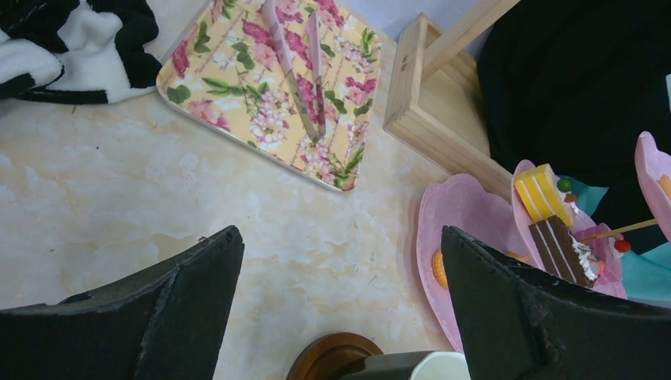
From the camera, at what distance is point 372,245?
1.205ft

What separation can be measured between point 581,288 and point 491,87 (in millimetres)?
584

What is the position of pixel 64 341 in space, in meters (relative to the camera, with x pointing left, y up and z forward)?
(0.045, -0.024, 0.055)

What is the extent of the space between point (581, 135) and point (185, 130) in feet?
1.692

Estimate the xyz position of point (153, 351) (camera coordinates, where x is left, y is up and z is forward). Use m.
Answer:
(0.044, -0.038, 0.080)

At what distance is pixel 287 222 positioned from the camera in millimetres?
322

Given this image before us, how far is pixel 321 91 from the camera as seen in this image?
0.401m

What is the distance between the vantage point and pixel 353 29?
51.2 centimetres

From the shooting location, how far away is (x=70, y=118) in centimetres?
25.5

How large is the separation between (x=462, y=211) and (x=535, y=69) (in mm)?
279

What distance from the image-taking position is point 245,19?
39.5 cm

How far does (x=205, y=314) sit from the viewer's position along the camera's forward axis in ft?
0.358

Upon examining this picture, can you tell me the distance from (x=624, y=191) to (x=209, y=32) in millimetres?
556

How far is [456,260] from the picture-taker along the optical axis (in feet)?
0.426

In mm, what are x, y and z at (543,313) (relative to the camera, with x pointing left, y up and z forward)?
(-44, -27, 73)

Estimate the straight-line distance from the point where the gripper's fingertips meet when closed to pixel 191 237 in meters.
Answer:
0.170

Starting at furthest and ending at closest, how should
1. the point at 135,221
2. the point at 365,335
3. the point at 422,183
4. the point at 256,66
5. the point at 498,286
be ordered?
1. the point at 422,183
2. the point at 256,66
3. the point at 365,335
4. the point at 135,221
5. the point at 498,286

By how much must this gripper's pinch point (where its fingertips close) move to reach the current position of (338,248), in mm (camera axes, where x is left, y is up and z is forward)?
(3, -38, 192)

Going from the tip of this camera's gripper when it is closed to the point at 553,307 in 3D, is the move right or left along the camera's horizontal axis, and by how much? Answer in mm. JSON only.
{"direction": "right", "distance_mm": 44}

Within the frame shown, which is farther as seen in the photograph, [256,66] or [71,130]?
[256,66]

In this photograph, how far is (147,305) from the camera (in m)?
0.077

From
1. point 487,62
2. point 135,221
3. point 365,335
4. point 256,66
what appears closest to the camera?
point 135,221

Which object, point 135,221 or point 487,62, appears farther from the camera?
point 487,62

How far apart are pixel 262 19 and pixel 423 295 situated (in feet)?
1.227

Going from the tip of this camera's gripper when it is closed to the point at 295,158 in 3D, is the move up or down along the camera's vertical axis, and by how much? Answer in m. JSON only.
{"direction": "up", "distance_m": 0.052}
